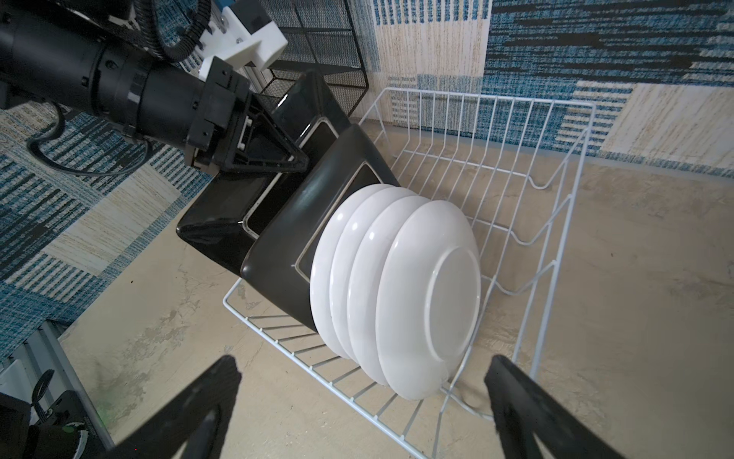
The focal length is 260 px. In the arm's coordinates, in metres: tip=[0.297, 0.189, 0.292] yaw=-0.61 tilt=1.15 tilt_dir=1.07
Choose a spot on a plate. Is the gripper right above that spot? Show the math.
Plate: pixel (426, 313)
Spot straight below the gripper: (416, 420)
Offset right in the image ≈ 0.029 m
Offset up in the image ≈ 0.068 m
Image right, in the arm's axes = (cos(yaw), sin(yaw)) = (cos(-0.61), sin(-0.61)) = (0.820, -0.573)
Image up, in the arm's axes = (-sin(yaw), cos(yaw)) = (0.573, 0.820)
Move = offset right × image right + offset up × image up = 0.029 × (0.820, -0.573) + 0.068 × (0.573, 0.820) = (0.063, 0.039) m
Target = tip + move = (0.297, 0.189) + (0.063, 0.039) = (0.360, 0.228) m
Length of the move = √(0.063² + 0.039²) = 0.074 m
Lined up (within 0.02 m)? 0.074 ≥ 0.02, so no
